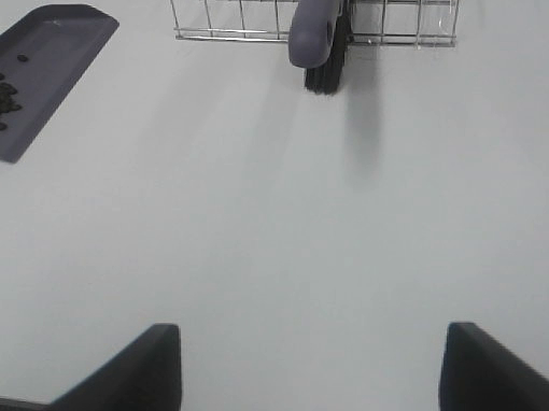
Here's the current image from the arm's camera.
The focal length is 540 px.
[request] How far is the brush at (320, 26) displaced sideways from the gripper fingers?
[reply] right: 12 millimeters
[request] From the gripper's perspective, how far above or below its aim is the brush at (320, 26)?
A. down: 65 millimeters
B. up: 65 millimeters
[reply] B
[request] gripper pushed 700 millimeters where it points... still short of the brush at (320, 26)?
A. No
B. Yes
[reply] A
